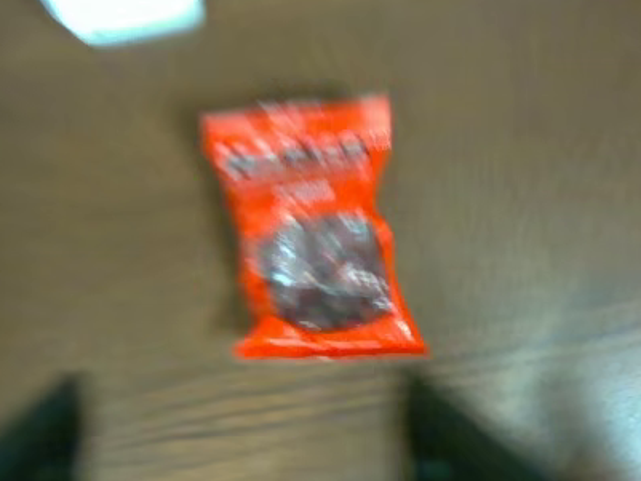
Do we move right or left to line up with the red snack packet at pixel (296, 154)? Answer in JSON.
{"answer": "right"}
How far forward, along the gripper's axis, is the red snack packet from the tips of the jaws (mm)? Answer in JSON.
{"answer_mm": 235}
